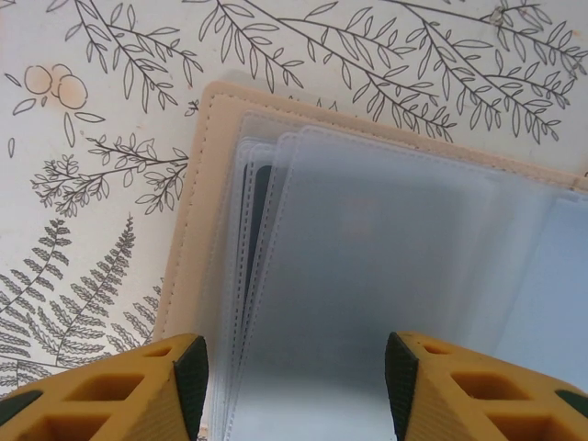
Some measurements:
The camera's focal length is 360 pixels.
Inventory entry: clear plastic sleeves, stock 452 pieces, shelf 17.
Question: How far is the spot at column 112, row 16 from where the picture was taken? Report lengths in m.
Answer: 0.100 m

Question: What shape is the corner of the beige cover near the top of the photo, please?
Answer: Rounded

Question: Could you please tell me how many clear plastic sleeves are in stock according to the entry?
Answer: The entry lists 452 pieces in stock.

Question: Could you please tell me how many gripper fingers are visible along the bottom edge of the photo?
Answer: Two gripper fingers

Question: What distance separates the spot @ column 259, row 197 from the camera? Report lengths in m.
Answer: 0.099 m

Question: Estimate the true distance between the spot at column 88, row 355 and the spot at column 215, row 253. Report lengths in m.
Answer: 0.057 m

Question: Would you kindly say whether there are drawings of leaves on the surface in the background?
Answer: Yes, the surface has drawings of leaves on it.

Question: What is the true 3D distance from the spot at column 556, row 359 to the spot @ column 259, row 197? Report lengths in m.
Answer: 0.099 m

